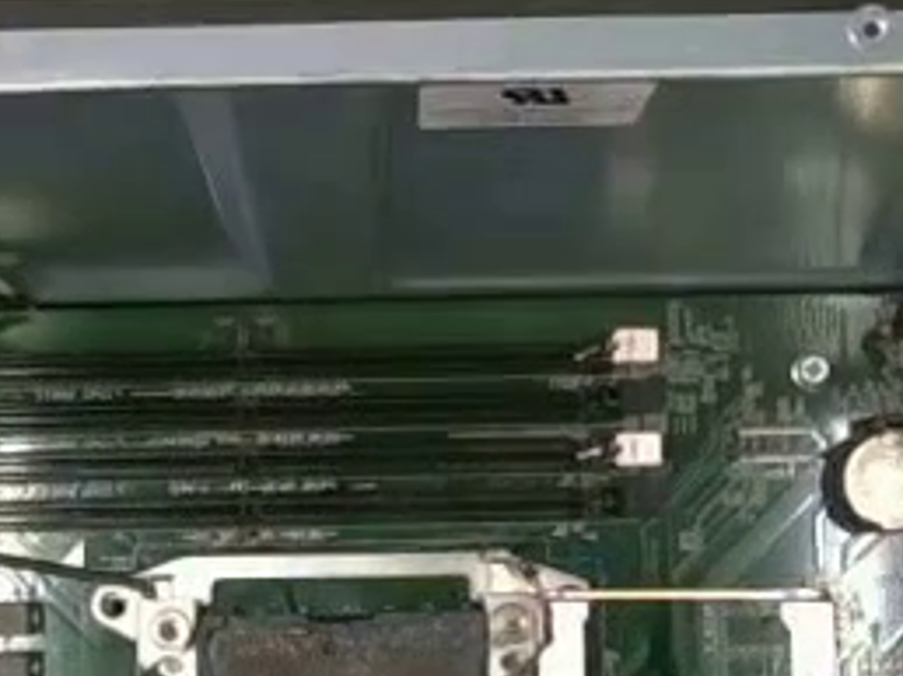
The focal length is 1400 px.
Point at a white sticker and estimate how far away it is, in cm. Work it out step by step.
Location: (456, 113)
Edge pixels: (421, 105), (645, 105)
Span in the image = 645 - 421 = 224 px
Real span ≈ 3.0 cm
Distance from the camera = focal length * real span / span in the image = 1400 * 3.0 / 224 = 18.8 cm
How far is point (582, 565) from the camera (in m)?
0.288
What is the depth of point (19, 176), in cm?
21.5
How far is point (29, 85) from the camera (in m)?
0.145
